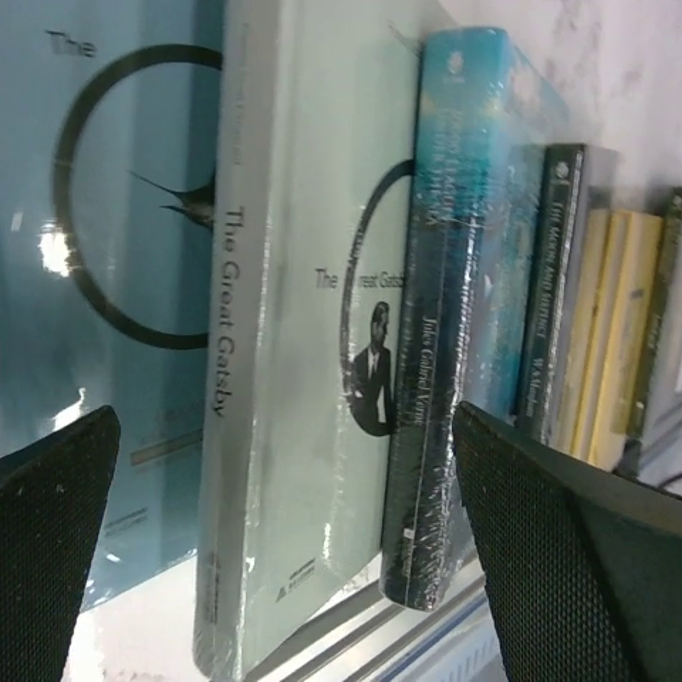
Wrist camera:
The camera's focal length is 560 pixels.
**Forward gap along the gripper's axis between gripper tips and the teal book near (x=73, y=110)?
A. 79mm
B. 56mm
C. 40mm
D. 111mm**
B. 56mm

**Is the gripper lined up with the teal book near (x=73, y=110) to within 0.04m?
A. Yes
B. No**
B. No

